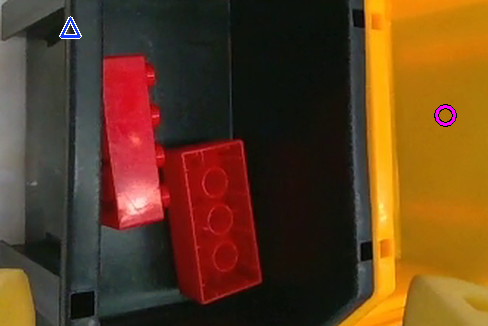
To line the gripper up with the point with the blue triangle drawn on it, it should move 4.2 cm to the left and 1.7 cm up.
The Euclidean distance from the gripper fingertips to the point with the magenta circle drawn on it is 26.3 cm.
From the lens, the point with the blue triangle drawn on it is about 16.2 cm away.
